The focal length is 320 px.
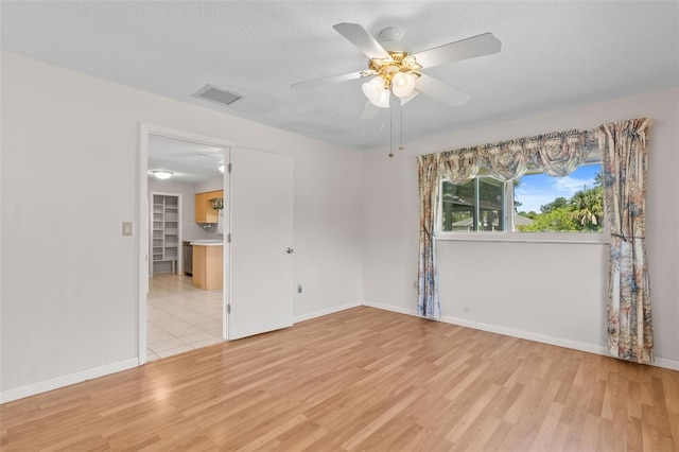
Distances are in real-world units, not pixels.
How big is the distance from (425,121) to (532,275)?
210cm

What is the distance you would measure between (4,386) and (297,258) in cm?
282

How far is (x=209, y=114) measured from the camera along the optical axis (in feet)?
11.1

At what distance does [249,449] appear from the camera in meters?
1.81

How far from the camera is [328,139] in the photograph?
4.56m

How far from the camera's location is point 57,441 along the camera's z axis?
6.12 ft

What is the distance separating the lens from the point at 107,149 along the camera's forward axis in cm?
275

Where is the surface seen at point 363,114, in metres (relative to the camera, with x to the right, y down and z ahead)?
(0.19, -0.89, 2.57)

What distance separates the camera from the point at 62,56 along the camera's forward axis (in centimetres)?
235

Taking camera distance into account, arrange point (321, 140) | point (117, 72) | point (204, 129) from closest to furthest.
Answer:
point (117, 72)
point (204, 129)
point (321, 140)

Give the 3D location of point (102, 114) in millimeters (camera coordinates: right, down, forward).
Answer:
(-1994, -941, 2721)

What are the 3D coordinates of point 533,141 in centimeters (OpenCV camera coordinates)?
(210, -92, 351)

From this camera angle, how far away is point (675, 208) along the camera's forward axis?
2840 mm

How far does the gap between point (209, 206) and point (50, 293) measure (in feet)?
20.0

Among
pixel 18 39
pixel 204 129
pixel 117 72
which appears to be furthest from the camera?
pixel 204 129

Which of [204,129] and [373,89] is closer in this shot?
[373,89]

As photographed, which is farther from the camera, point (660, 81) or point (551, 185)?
point (551, 185)

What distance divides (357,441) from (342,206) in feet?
11.2

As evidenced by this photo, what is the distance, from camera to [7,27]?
2000 millimetres

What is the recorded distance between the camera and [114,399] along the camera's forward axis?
7.63 feet

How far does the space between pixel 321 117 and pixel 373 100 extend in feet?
5.27

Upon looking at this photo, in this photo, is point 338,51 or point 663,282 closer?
point 338,51

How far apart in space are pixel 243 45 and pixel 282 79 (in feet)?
1.74
